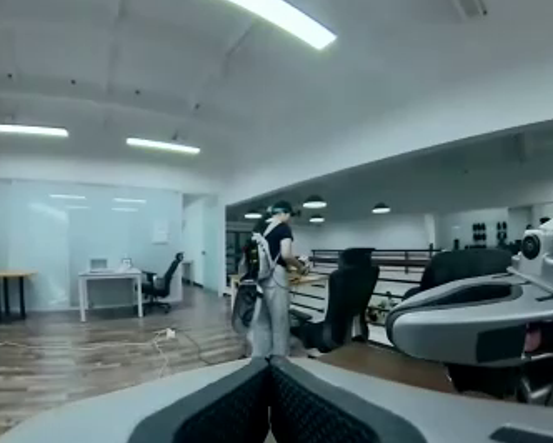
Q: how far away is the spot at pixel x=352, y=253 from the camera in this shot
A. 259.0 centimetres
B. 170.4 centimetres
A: B
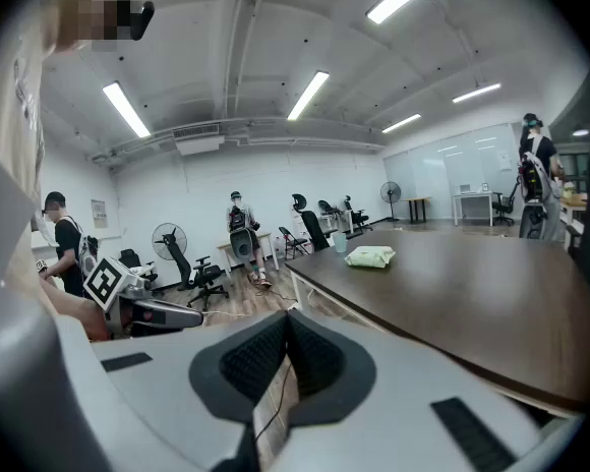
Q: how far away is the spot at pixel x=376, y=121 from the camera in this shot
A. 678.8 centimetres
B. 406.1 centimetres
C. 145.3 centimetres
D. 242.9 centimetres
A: B
